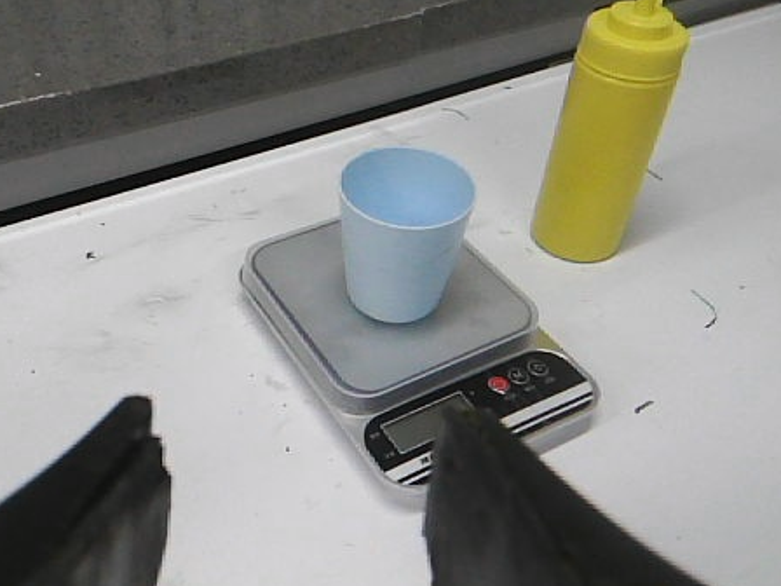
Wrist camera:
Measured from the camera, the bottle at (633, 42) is 51 centimeters away.
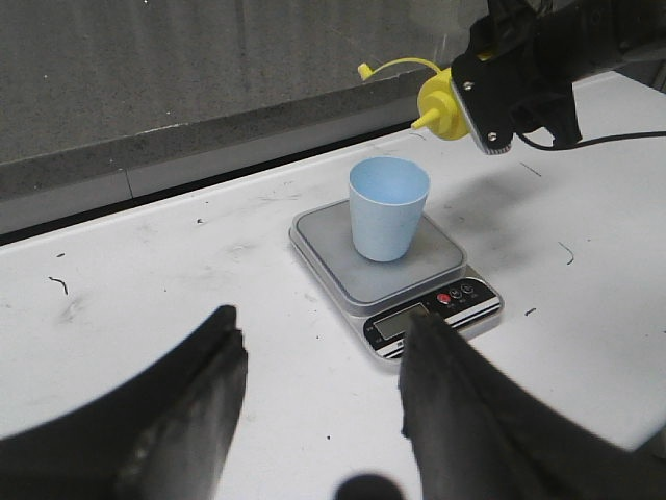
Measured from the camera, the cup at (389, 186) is 51 centimeters away.
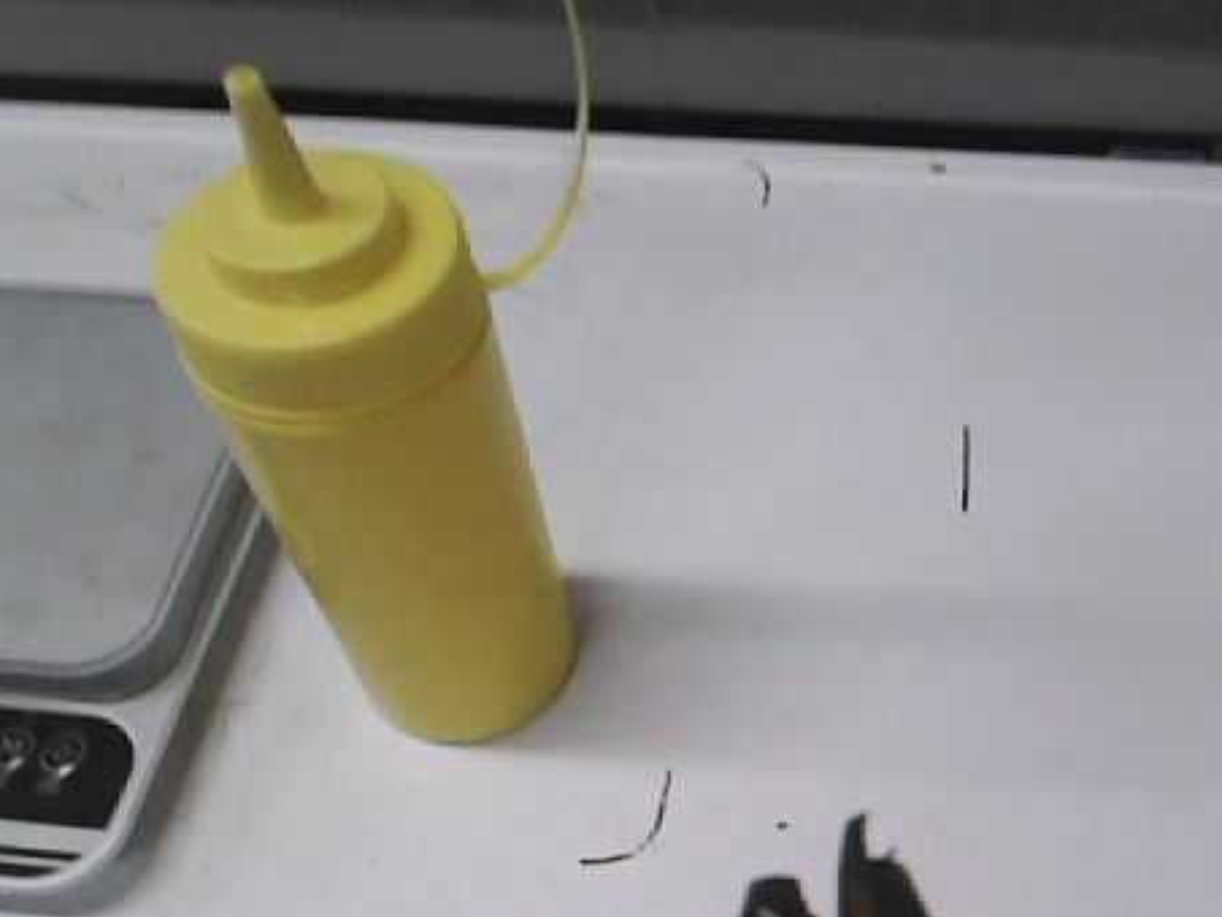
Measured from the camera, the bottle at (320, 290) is 26 centimeters away.
